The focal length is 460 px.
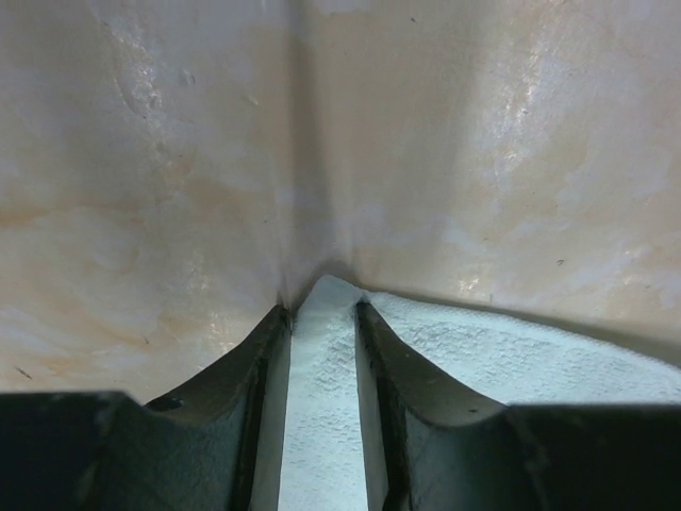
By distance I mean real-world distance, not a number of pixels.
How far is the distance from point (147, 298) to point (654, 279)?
158 millimetres

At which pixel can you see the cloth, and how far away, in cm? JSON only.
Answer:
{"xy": [321, 415], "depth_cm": 19.6}

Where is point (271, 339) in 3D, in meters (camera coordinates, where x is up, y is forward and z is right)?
(-0.020, 0.110, -0.017)

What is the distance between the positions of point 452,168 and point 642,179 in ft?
0.16

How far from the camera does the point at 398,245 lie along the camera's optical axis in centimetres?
13.0

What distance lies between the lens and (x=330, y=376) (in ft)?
0.57

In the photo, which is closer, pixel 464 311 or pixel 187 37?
pixel 187 37

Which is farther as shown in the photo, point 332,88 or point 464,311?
point 464,311

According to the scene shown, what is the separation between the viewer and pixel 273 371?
98 millimetres

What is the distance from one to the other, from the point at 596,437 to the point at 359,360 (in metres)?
0.11

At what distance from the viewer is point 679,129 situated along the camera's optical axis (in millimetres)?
108

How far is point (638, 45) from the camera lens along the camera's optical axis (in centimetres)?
9.5

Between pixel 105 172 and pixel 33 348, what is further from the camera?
pixel 33 348

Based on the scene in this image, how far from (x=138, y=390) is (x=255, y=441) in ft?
0.42

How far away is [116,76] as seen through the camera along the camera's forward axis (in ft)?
0.31

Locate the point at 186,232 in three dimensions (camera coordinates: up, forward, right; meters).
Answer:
(0.006, 0.125, -0.042)

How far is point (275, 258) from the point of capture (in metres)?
0.13

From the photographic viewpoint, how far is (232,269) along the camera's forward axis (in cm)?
13.5
